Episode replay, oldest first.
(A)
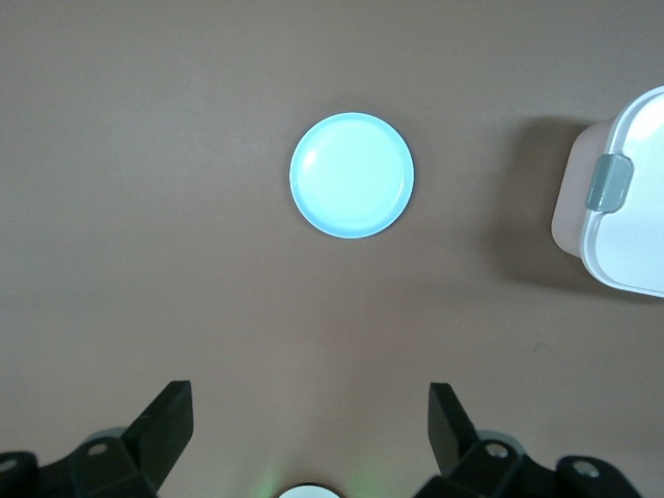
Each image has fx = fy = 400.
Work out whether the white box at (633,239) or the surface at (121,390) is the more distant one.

The surface at (121,390).

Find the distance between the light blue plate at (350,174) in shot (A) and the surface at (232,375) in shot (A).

391 millimetres.

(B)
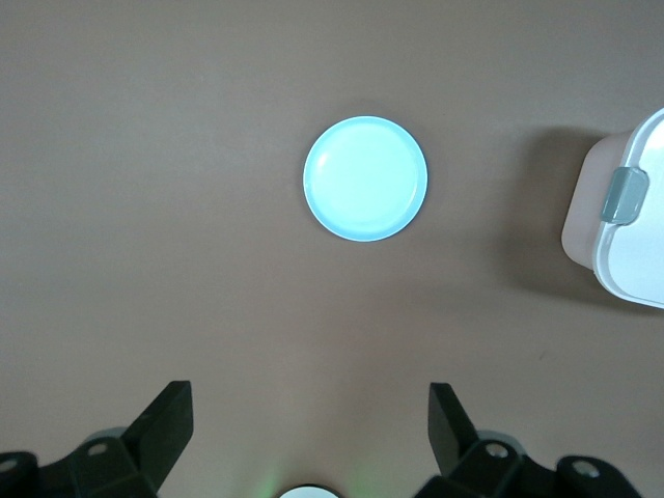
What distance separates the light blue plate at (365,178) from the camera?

615 millimetres.

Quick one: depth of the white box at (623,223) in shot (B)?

466 millimetres.

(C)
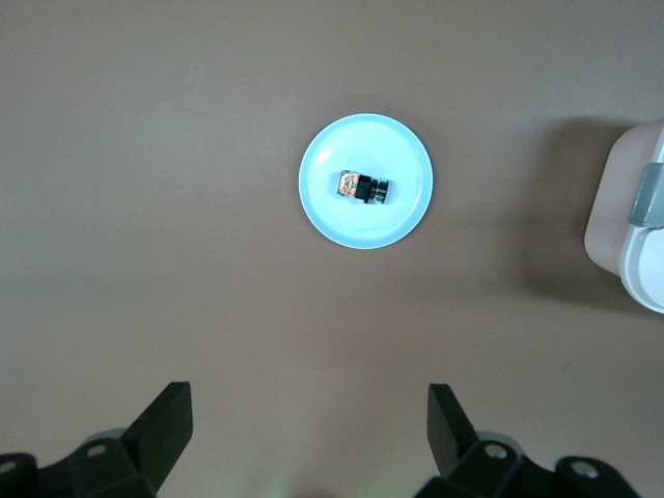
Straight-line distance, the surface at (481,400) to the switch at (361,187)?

383 millimetres.

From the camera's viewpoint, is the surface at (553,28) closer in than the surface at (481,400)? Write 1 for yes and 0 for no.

1

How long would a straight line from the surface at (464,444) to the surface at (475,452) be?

9 millimetres.

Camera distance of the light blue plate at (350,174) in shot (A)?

613 millimetres.

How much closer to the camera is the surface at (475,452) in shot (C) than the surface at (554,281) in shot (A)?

532 millimetres.

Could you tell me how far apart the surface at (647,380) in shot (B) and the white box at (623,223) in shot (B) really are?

363 millimetres.

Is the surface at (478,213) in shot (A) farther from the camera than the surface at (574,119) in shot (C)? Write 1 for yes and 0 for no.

1

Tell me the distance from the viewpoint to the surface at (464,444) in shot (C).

114 millimetres.

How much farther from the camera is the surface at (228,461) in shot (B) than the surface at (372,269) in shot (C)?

121 millimetres.

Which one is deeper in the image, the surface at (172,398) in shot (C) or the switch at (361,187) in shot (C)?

The switch at (361,187) in shot (C).

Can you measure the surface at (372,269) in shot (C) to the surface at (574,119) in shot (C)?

340 millimetres.

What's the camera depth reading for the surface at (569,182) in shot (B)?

609 millimetres.

